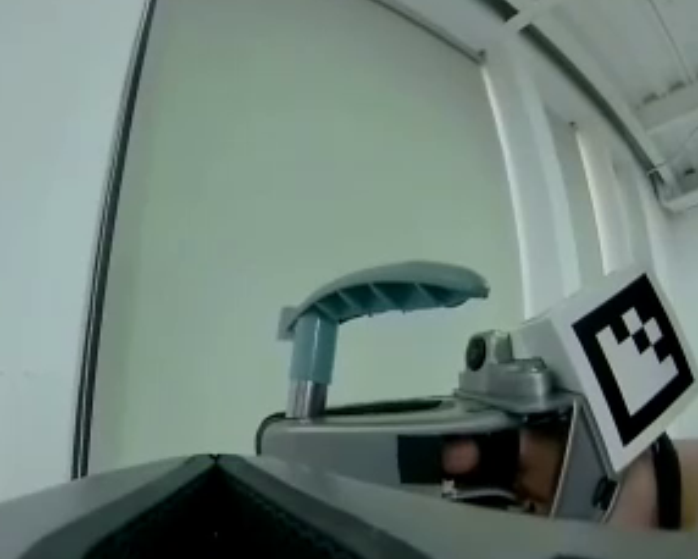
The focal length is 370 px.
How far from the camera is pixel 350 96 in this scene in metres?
1.252

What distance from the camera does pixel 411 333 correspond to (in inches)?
47.26

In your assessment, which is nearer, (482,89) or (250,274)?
(250,274)

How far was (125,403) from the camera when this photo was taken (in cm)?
66.4

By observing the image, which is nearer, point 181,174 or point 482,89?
point 181,174

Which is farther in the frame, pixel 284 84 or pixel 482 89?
pixel 482 89

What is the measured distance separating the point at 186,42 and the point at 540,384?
1.187 m

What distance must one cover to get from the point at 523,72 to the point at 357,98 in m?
1.231

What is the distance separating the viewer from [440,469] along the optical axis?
0.149m

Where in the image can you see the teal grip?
(386,296)

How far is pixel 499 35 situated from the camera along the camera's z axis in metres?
1.902

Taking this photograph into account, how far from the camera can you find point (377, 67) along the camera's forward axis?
1391mm

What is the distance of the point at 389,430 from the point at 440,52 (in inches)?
80.01

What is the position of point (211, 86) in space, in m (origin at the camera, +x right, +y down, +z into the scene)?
(-0.362, -0.560, 0.925)

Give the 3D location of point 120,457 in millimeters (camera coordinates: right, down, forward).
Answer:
(-462, 397, 637)

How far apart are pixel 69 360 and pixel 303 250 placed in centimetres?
66.7

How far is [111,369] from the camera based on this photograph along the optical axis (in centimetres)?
65.5

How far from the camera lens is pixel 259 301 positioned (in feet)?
2.944
